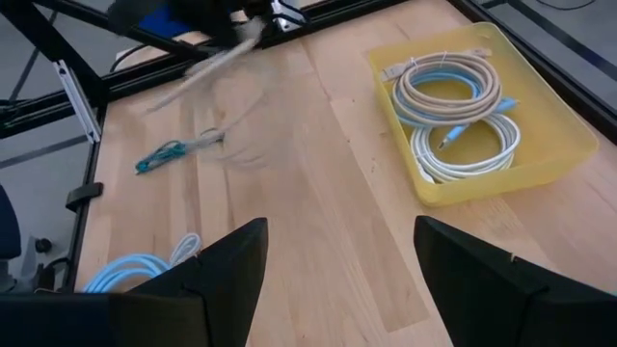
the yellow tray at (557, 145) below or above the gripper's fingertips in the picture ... Above.
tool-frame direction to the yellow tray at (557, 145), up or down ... Down.
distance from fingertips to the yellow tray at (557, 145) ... 40.4 cm.
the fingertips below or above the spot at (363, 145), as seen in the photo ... Below.
